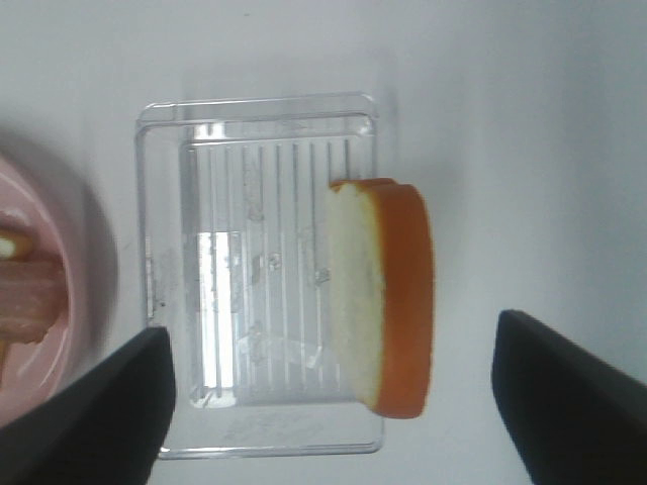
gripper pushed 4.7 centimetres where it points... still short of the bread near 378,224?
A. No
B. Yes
B.
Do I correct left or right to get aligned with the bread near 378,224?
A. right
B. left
A.
